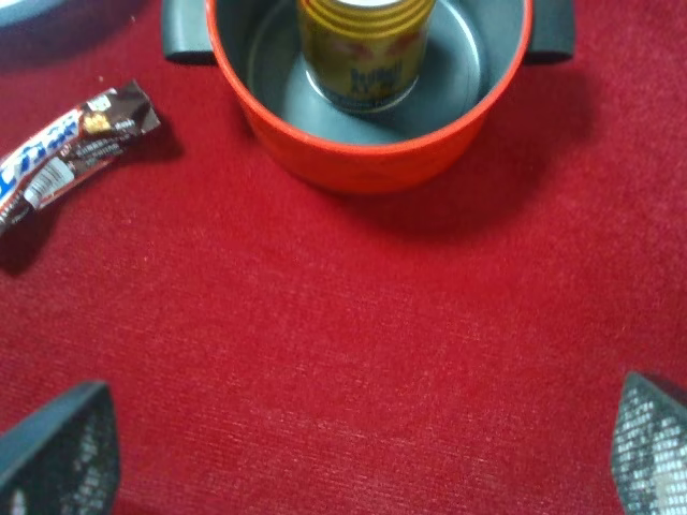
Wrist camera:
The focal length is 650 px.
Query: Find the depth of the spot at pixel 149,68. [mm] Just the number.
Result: 362
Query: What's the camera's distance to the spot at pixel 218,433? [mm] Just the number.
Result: 320
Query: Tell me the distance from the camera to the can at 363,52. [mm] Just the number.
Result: 294
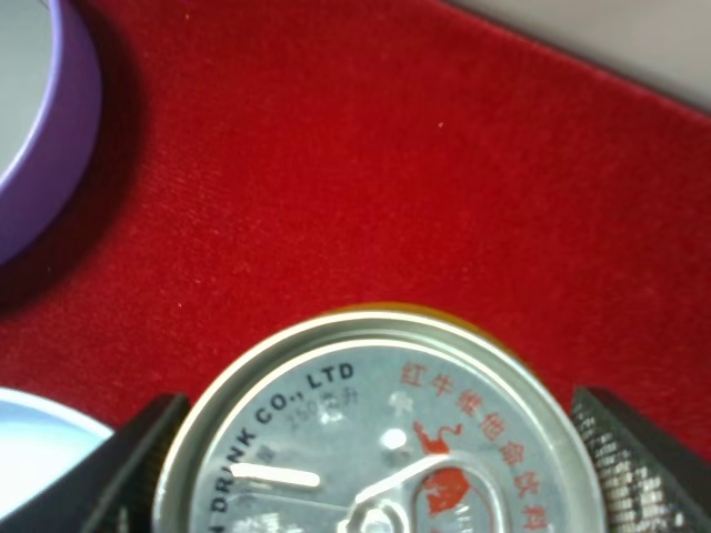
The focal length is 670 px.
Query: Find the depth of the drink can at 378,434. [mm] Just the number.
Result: 99
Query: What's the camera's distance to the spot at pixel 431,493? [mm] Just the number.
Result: 97
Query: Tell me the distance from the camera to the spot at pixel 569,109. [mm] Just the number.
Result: 239
